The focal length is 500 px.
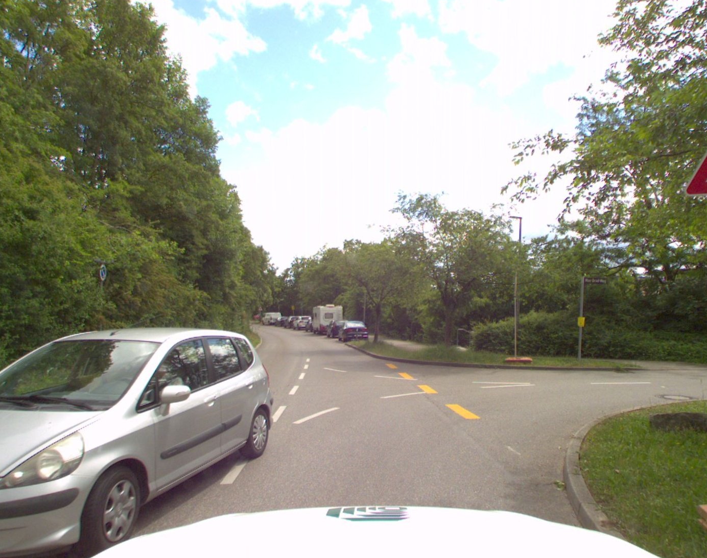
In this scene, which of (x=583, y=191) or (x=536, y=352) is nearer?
(x=583, y=191)

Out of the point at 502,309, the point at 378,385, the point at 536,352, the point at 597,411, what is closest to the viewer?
the point at 597,411

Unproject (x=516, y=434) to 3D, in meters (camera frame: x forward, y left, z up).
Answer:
(6.58, -2.23, -2.10)

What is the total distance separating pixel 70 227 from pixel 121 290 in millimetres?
3793

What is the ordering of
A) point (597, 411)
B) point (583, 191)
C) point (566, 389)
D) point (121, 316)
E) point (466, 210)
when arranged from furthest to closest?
point (466, 210) → point (121, 316) → point (566, 389) → point (597, 411) → point (583, 191)

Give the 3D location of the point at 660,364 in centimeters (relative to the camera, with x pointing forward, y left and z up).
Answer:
(1600, -1011, -279)

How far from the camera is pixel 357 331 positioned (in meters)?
32.1

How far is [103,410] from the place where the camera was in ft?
12.0

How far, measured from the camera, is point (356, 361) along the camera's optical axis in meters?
19.2

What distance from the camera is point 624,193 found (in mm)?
6564

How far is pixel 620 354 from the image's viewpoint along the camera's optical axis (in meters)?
17.9

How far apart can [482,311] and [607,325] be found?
888 centimetres

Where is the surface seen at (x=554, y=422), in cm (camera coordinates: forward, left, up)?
(734, -306, -217)

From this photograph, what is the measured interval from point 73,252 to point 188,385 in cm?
857

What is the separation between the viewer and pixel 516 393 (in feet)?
34.6

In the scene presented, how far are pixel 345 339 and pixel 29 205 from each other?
2631 centimetres

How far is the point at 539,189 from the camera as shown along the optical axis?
523 cm

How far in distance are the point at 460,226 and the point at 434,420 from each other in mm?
11856

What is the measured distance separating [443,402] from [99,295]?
28.6 feet

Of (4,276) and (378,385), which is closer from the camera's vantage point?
(4,276)

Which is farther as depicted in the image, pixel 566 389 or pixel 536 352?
pixel 536 352

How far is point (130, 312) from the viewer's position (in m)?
13.5

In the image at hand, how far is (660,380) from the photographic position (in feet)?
41.3
